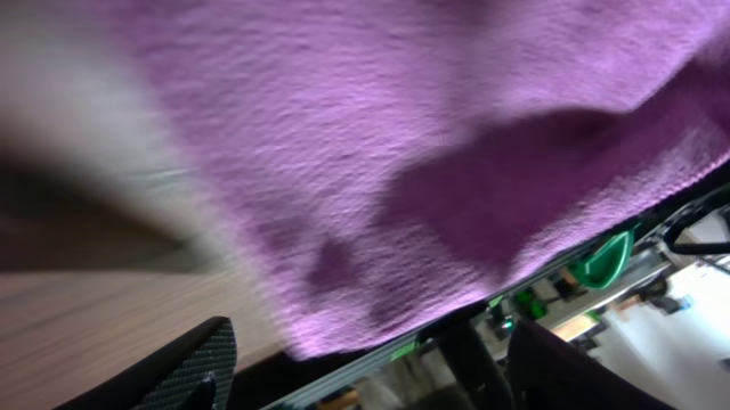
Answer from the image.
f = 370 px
<question>For the fingertips to meet the lavender cloth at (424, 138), what sideways, vertical and forward/back shift is required? Round it.</question>
<answer>Right by 1 inch, up by 2 inches, forward by 1 inch.</answer>
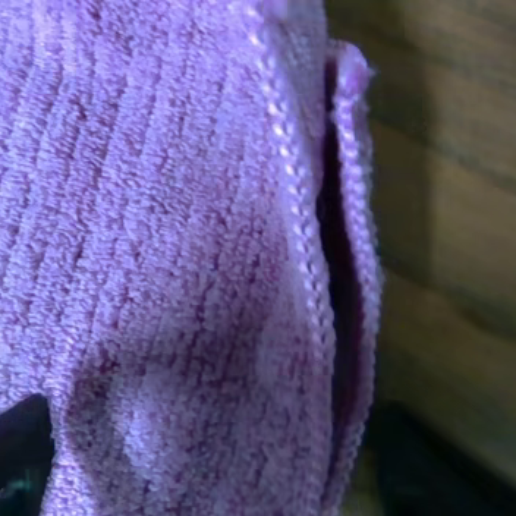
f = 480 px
<question>For the fingertips to meet the lavender cloth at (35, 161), what sideways, vertical and forward/back shift is required? Round it.</question>
<answer>Left by 2 inches, up by 2 inches, forward by 1 inch.</answer>
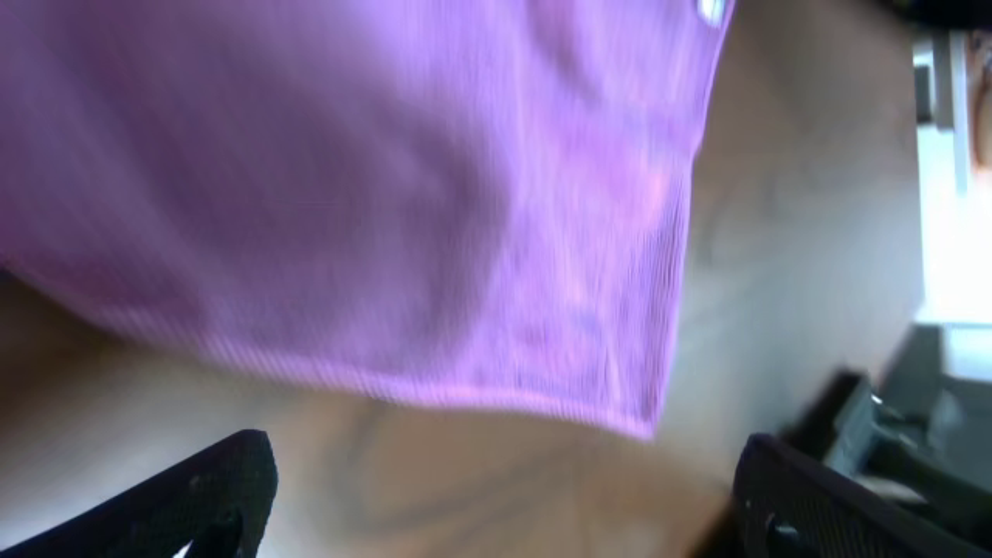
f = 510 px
<question>For the fingertips to meet the lavender cloth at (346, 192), what sideways, vertical and forward/back shift is required? Round it.</question>
<answer>Left by 2 inches, up by 1 inch, forward by 3 inches.</answer>
